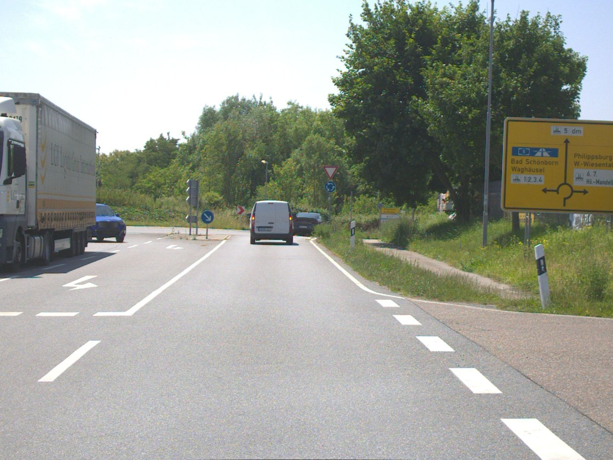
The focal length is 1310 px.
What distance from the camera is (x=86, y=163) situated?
3705cm

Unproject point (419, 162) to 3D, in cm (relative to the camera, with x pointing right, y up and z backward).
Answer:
(492, 292, -5716)

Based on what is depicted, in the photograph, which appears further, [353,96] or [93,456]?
[353,96]

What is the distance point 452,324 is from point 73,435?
8685 millimetres

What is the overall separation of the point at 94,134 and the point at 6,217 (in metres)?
11.5

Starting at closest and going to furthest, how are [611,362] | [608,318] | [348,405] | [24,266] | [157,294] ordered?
[348,405] < [611,362] < [608,318] < [157,294] < [24,266]

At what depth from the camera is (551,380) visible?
1131 centimetres

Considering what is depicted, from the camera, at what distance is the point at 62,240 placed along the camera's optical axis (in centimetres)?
3297

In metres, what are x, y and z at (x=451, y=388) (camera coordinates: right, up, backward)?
(1.19, -1.30, -10.87)

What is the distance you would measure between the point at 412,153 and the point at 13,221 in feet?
99.9

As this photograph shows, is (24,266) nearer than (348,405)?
No

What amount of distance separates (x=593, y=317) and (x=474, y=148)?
25.9m

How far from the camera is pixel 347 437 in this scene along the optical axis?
855cm

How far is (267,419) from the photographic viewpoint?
9.29 metres

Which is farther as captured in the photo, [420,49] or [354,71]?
[354,71]

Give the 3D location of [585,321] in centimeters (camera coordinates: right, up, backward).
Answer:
(362, -118, -1706)

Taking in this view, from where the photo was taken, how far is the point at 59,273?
88.9ft

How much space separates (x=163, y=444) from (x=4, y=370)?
3.78 metres

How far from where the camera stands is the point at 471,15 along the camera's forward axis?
184 feet

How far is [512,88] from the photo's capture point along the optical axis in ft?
140

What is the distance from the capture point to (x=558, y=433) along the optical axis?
28.6 ft

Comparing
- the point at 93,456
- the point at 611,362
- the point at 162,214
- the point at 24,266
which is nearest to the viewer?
the point at 93,456

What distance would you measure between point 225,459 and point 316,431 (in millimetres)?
1137
